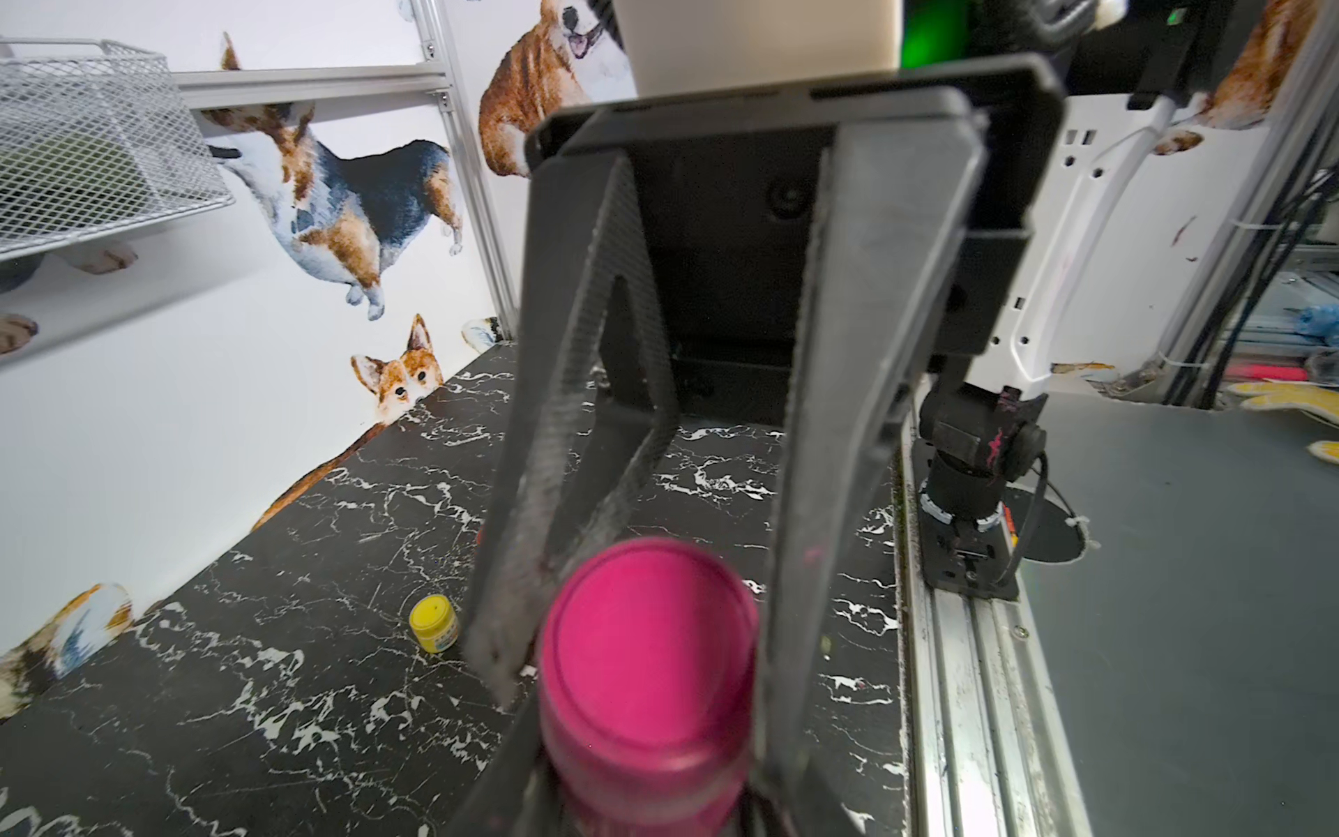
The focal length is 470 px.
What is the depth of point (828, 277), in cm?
6.5
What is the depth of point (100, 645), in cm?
47.2
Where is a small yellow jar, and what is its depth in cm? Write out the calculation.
Position in the image: (434, 623)
Edges: (422, 599), (447, 648)
Size in the image = sqrt((447 - 422)^2 + (648 - 599)^2) = 55 px
True size ≈ 4.5 cm
Distance from the camera = focal length * true size / size in the image = 470 * 4.5 / 55 = 38.5 cm
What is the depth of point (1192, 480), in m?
0.49
